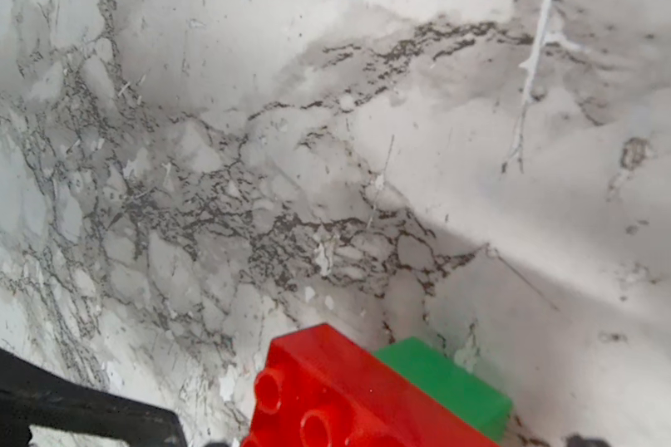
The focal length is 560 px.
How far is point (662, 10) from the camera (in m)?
0.119
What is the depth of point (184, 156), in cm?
22.4
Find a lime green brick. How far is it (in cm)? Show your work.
Location: (453, 386)
Edges: (389, 344), (506, 422)
Span in the image = sqrt((506 - 389)^2 + (422 - 344)^2) = 141 px
Actual span: about 3.4 cm
Depth = focal length * actual span / span in the image = 560 * 3.4 / 141 = 13.5 cm
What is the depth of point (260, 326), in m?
0.194
